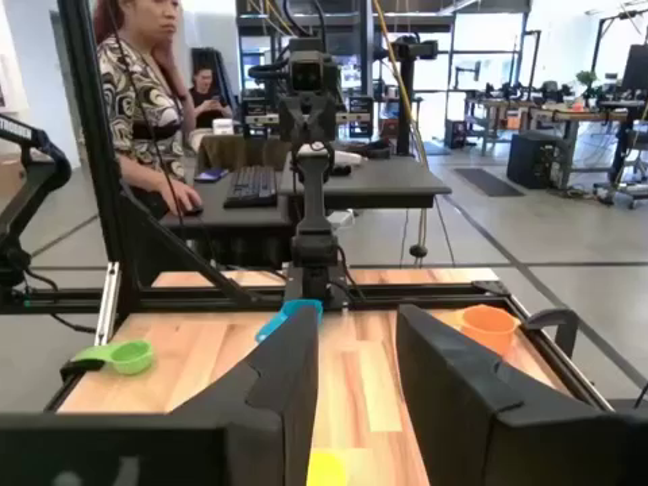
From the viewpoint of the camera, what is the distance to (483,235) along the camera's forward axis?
363.6 centimetres

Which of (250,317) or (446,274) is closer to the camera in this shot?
(250,317)

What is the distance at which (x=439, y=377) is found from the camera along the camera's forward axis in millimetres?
77

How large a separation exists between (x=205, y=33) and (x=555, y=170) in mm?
4254

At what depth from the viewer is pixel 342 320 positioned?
2.657 ft

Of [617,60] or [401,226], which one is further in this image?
[617,60]

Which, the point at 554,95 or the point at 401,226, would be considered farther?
the point at 554,95

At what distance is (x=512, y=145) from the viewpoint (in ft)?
16.873

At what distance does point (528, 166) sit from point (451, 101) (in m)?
1.314

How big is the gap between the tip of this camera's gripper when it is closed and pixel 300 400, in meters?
0.043

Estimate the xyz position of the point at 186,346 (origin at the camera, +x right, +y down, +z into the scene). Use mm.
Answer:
(-231, 174, 736)

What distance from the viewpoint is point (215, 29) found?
503.4 cm

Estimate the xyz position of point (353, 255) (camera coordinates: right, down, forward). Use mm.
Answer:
(213, 95, 3240)

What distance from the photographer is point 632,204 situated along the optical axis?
4315 millimetres

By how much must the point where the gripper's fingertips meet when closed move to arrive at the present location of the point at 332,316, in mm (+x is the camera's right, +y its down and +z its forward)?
(7, 119, 716)

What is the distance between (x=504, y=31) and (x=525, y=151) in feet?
4.848

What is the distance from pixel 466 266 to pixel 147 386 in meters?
2.749

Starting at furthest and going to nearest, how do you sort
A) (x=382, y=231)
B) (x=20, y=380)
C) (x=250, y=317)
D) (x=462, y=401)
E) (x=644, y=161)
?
(x=644, y=161) > (x=382, y=231) > (x=20, y=380) > (x=250, y=317) > (x=462, y=401)

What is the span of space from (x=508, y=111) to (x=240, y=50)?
3294 mm

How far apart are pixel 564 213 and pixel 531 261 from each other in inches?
52.24

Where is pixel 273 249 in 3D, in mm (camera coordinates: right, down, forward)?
(-140, 17, 1215)

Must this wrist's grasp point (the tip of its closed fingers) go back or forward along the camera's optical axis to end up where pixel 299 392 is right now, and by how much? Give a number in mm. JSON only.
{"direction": "back", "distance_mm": 41}

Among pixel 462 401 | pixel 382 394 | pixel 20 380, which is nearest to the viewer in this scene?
pixel 462 401

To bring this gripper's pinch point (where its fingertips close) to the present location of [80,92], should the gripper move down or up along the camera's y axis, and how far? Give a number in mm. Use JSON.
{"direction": "up", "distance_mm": 248}

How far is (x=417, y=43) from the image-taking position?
135.8 centimetres

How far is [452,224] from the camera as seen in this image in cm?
389.7

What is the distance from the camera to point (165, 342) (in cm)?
74.5
